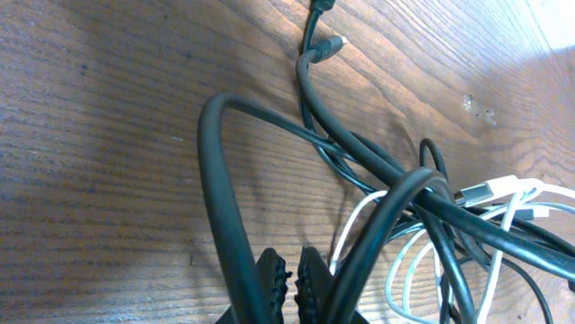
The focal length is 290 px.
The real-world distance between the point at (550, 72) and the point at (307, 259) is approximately 63.5 centimetres.
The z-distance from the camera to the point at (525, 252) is 7.8 centimetres.
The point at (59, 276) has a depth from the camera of 9.4 centimetres.
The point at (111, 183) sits 10.4 centimetres from the camera.
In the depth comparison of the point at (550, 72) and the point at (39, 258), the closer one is the point at (39, 258).
